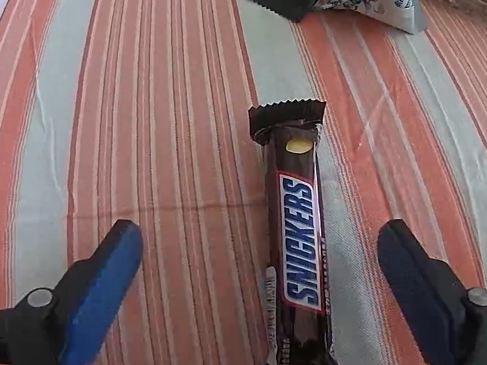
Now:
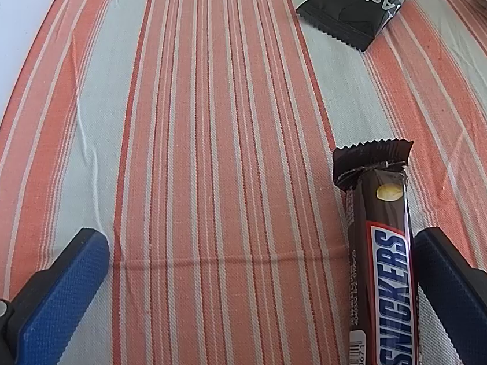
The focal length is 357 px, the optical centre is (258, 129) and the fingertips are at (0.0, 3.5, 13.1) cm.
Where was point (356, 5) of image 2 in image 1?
out of view
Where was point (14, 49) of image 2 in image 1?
out of view
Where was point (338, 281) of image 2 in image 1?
[257, 225]
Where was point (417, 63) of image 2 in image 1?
[346, 32]
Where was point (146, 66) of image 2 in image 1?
[96, 42]
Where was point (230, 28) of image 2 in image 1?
[172, 4]
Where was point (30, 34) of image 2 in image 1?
out of view
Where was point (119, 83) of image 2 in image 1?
[72, 58]
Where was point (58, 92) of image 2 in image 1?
[20, 70]
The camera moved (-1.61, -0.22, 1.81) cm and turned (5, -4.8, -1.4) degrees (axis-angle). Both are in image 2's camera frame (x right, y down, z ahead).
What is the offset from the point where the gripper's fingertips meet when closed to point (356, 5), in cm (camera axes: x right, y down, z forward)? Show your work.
Match in image 1: out of view, so can't triangulate
Depth by eye ≈ 17.3 cm
Right of the camera ≈ 5.1 cm
Down from the camera ≈ -6.5 cm
From the fingertips = (right, down, depth) - fingertips = (5.1, -6.5, 17.3) - (0.0, 3.5, 13.1) = (5.1, -10.0, 4.2) cm
Between the fingers? no
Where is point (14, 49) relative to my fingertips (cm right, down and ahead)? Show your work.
Match in image 1: out of view, so can't triangulate
Depth by eye ≈ 15.3 cm
Right of the camera ≈ -12.9 cm
Down from the camera ≈ -4.2 cm
From the fingertips = (right, down, depth) - fingertips = (-12.9, -4.2, 15.3) - (0.0, 3.5, 13.1) = (-12.9, -7.7, 2.2) cm
Between the fingers? no
